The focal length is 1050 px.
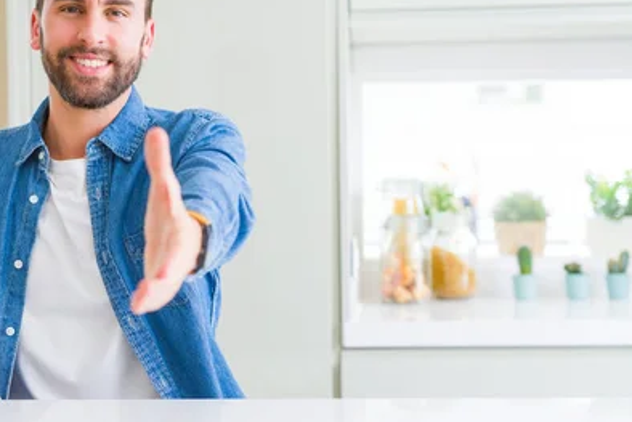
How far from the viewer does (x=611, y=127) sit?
9.75 feet

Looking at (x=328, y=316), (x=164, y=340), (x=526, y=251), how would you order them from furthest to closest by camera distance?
(x=526, y=251) > (x=328, y=316) > (x=164, y=340)

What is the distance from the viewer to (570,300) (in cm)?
276

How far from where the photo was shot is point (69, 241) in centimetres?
142

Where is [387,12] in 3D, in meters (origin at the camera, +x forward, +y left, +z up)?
(2.42, -0.16, 0.46)

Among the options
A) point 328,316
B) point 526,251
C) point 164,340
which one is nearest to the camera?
point 164,340

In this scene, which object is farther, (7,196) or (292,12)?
(292,12)

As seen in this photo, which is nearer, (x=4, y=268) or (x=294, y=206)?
(x=4, y=268)

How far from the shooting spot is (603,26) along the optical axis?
270 centimetres

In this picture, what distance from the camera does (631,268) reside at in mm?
2908

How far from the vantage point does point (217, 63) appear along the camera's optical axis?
7.57ft

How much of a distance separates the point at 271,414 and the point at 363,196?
1926 mm

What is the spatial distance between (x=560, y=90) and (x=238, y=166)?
1.79m

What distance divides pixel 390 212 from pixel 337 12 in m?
0.73

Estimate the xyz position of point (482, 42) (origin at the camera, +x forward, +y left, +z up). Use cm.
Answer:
(290, -45, 46)

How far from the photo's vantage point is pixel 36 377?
1.40 metres

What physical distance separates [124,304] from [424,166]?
1729 millimetres

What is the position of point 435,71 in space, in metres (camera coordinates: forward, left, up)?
(2.92, -0.33, 0.39)

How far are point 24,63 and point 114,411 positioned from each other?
145 cm

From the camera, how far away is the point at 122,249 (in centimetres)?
139

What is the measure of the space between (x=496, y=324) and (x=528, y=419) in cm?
129

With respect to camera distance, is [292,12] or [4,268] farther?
[292,12]

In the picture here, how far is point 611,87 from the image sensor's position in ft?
9.68
